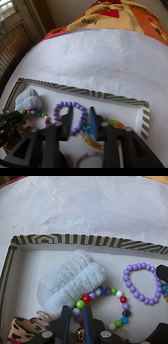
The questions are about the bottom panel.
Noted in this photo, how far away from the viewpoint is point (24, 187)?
0.715ft

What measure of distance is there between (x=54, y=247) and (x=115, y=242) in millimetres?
85

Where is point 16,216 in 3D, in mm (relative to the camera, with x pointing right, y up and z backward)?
(-124, 86, -209)

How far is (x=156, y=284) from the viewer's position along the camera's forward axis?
7.06 inches

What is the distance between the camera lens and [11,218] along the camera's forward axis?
0.21 meters

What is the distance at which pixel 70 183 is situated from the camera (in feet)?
0.73

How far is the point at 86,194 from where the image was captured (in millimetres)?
222

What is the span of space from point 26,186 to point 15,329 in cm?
25.9

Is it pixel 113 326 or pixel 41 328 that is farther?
pixel 113 326

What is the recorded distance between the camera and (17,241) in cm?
16.0

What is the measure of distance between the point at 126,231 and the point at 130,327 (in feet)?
0.51

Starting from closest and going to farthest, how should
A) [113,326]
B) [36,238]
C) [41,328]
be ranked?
[41,328] → [113,326] → [36,238]

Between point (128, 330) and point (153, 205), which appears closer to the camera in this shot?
point (128, 330)

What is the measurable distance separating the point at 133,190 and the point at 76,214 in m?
0.14

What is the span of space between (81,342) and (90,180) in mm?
274

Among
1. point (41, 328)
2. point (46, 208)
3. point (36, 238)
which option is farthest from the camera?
point (46, 208)

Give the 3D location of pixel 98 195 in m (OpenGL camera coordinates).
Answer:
(0.028, 0.123, -0.224)

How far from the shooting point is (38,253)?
0.593 feet

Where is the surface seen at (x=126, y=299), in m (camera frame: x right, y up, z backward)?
(0.057, -0.051, -0.159)

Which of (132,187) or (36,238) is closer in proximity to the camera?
(36,238)

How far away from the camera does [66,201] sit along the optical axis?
0.22 m

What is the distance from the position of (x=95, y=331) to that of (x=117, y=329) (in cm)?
8.2

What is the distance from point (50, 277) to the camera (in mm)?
125
